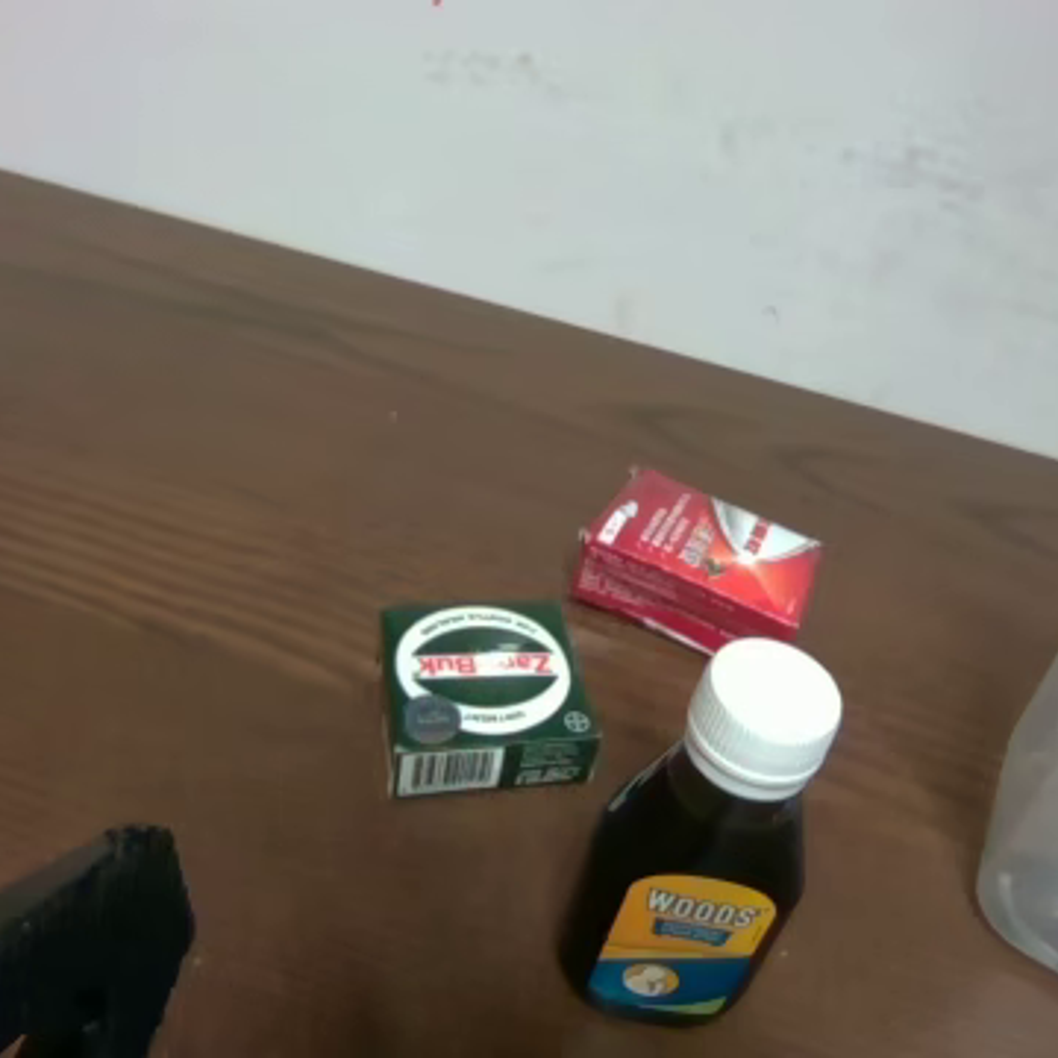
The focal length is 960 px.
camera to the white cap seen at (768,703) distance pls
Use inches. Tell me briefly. I'd say 7.7 inches.
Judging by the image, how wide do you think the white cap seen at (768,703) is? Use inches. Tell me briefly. It measures about 1.1 inches.
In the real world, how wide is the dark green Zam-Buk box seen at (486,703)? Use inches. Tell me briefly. 2.4 inches
